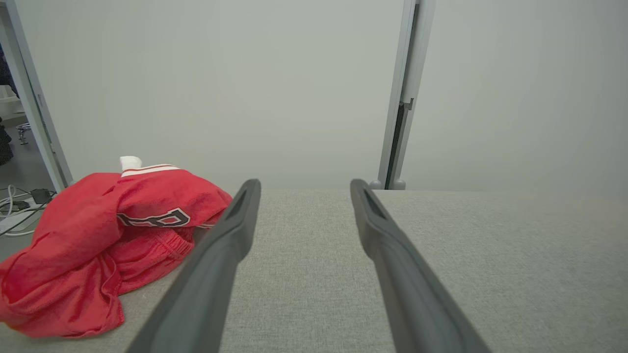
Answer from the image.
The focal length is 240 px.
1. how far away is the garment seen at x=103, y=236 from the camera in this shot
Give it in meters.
0.216 meters
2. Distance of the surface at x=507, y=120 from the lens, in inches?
28.0 inches
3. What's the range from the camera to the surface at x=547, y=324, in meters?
0.214 meters
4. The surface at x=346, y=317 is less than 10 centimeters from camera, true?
nope
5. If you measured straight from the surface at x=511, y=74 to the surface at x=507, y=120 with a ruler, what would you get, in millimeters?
135 millimeters
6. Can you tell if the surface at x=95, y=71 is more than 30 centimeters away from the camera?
yep
